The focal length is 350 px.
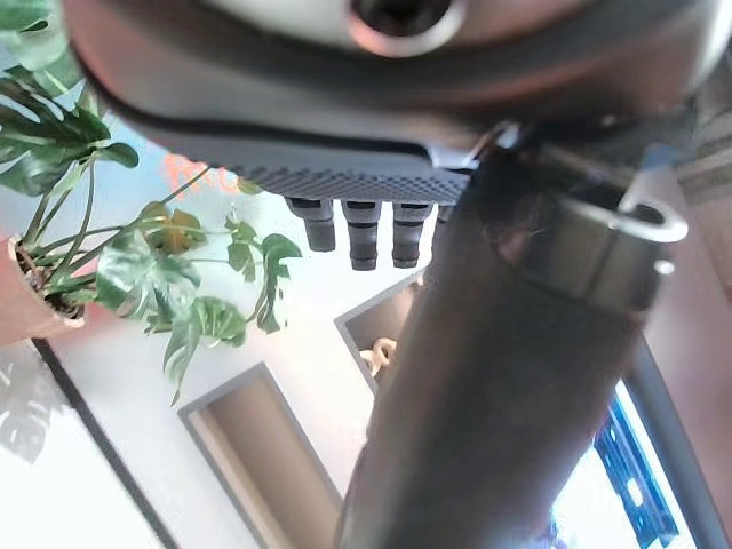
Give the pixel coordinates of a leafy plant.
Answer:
(148, 246)

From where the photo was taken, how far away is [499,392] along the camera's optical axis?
0.07m

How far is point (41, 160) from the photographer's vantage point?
0.60m

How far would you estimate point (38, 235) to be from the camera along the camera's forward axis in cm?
83.4

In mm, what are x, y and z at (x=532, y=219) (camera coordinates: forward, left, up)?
(62, -26, 12)

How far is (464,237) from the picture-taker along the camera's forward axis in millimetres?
69

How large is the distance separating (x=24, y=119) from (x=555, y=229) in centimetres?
86.8

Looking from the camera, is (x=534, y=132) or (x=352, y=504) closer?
(x=534, y=132)

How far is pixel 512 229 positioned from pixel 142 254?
83.5cm

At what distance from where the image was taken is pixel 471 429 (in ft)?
0.25

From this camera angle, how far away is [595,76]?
49mm

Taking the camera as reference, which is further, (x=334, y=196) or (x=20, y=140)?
(x=20, y=140)

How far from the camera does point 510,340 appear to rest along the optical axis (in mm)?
69

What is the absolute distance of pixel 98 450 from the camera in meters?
1.13

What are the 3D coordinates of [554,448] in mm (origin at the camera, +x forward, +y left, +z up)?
(73, -36, -33)

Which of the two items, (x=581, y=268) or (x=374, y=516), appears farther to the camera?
(x=374, y=516)

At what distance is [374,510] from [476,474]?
2.7 cm
